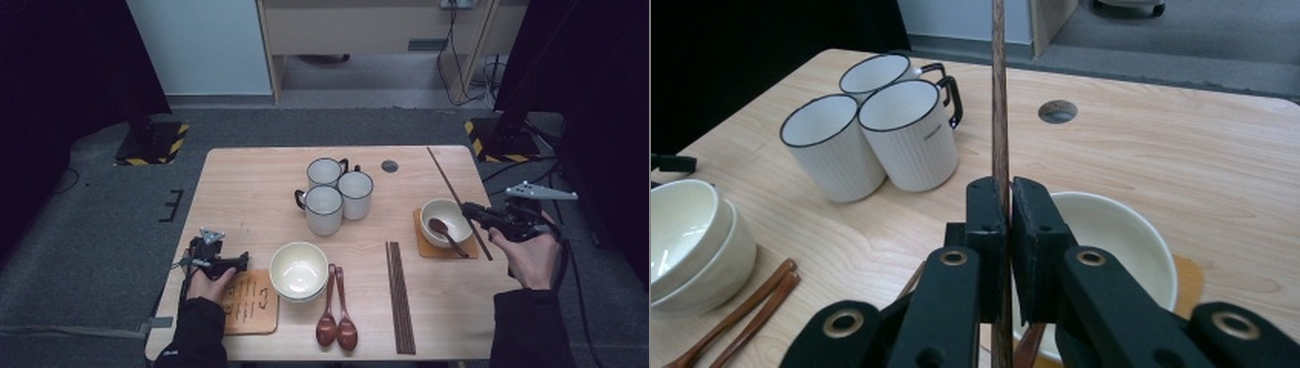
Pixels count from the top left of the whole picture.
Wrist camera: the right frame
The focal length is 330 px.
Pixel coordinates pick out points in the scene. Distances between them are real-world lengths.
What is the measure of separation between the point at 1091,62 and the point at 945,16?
0.793m

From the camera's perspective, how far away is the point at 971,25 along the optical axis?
1.715 metres

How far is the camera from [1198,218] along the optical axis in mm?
294

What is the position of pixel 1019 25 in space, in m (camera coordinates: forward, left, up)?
(1.579, -0.213, 0.754)

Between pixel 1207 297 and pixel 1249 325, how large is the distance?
0.247 meters

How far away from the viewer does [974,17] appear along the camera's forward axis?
5.482 feet

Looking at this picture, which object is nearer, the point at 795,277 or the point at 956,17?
the point at 795,277

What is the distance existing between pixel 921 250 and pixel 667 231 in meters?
0.258

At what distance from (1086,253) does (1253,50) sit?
5.962 feet

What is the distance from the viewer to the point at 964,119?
1.499 feet

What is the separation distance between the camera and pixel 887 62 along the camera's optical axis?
420 millimetres

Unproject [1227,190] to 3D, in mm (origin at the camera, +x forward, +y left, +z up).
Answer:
(307, -235, -7)

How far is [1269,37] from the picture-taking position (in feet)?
4.633

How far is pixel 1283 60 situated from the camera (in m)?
1.301

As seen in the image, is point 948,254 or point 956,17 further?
point 956,17

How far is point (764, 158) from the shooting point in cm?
48.7

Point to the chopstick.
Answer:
(999,99)

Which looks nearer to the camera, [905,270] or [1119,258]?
[1119,258]
